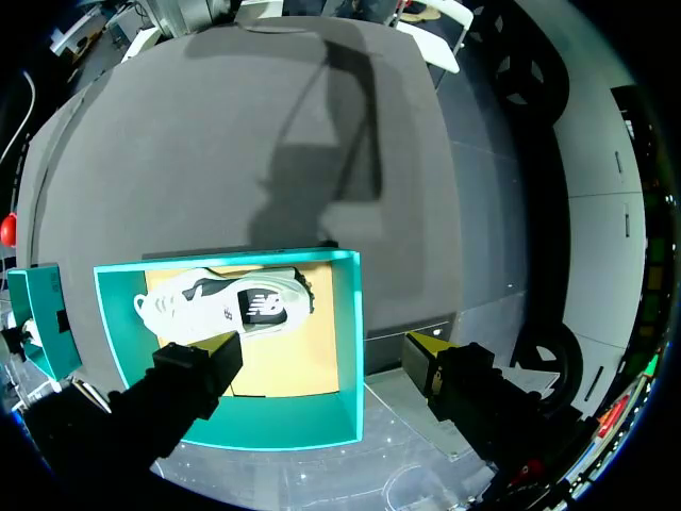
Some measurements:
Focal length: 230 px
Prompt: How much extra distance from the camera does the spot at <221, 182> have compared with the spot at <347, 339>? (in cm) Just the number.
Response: 4.7

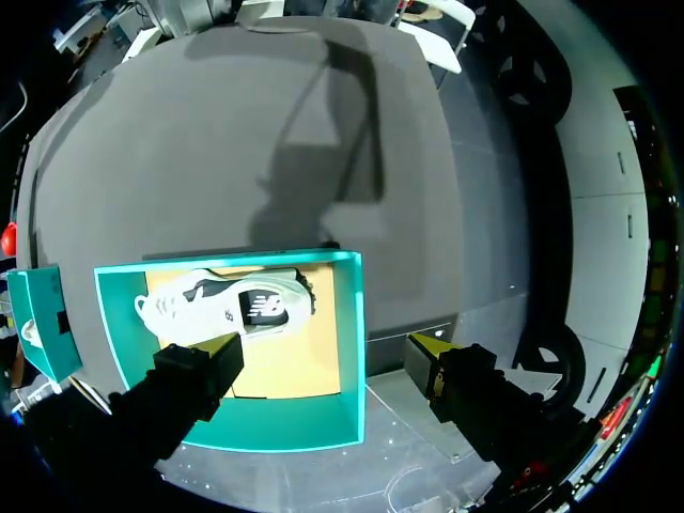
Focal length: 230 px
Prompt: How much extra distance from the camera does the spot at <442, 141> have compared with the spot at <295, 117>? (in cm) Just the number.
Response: 5.4

